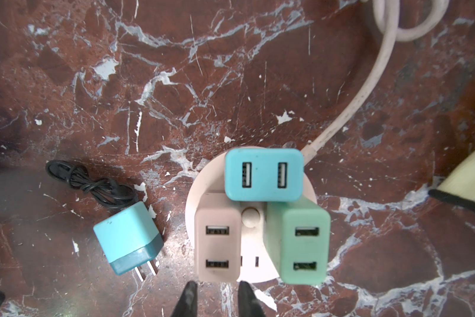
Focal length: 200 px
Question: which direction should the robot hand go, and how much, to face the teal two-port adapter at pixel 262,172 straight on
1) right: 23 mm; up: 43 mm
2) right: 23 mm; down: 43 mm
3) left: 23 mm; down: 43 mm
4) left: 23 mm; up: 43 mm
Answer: 1

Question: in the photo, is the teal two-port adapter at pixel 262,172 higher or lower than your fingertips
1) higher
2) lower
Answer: 1

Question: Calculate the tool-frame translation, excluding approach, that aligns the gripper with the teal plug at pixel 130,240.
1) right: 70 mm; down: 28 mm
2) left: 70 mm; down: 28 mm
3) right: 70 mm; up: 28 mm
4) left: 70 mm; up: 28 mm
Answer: 2

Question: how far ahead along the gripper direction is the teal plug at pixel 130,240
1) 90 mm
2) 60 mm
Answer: 2

